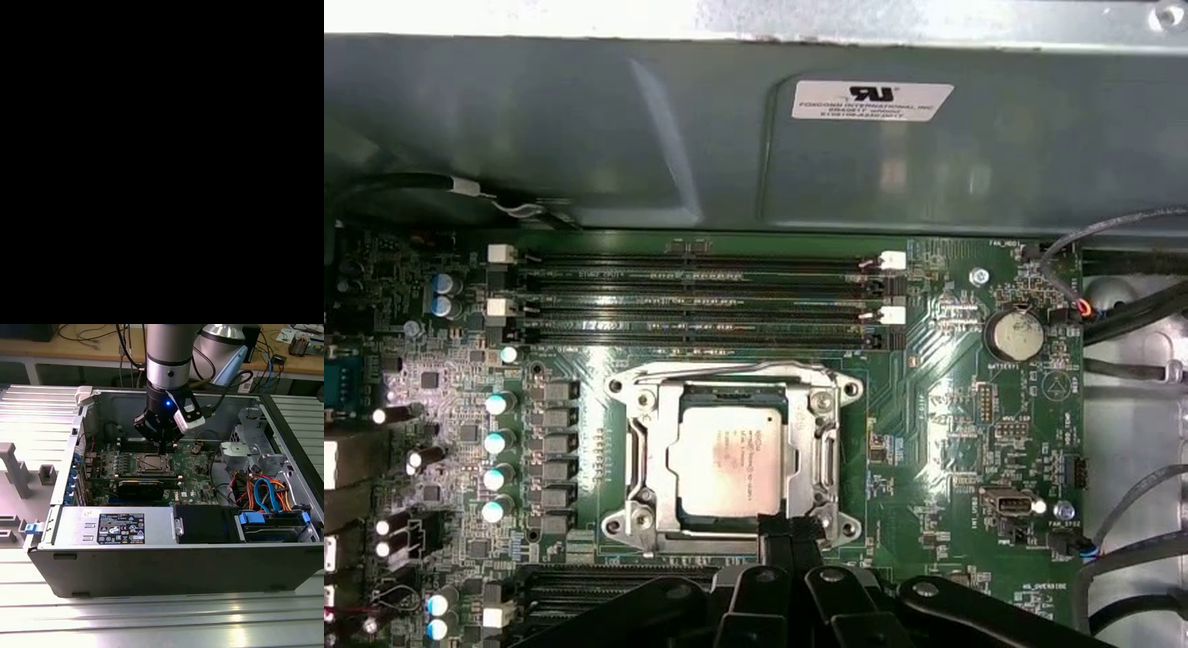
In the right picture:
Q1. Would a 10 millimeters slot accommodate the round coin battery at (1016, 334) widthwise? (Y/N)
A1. N.

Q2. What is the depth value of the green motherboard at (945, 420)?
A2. 21.5 centimeters.

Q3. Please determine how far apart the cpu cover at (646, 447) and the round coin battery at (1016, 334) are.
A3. 15.3 centimeters.

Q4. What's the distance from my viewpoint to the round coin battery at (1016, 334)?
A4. 21.1 centimeters.

